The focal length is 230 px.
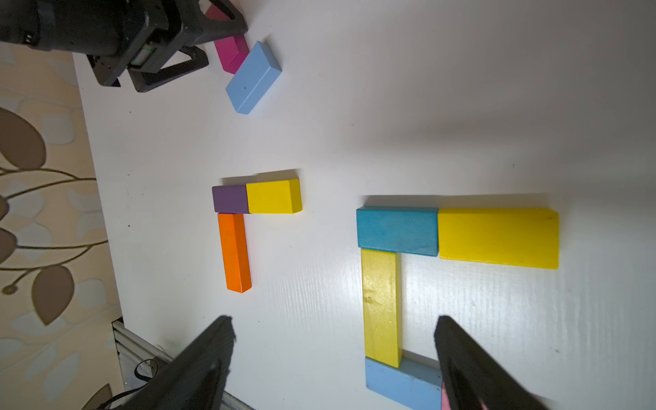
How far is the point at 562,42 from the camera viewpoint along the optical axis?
123 millimetres

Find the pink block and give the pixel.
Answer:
(445, 401)

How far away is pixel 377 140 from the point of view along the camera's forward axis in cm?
17.7

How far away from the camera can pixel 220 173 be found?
270mm

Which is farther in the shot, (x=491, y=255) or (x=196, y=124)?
(x=196, y=124)

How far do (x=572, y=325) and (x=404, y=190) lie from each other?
123mm

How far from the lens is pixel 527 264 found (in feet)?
0.433

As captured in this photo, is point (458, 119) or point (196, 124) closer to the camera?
point (458, 119)

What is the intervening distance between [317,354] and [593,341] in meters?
0.207

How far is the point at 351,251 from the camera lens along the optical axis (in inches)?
7.88

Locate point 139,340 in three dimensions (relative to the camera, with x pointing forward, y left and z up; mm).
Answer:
(487, 407, -273)

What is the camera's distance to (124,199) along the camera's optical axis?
0.423 meters

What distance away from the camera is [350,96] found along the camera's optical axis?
7.20 inches

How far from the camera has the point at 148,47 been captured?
0.596ft

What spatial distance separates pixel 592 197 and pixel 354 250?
0.149m

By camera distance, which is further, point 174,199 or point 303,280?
point 174,199

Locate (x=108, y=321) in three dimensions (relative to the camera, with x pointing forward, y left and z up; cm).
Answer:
(56.1, 54.2, -27.2)

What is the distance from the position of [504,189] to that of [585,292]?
68 millimetres
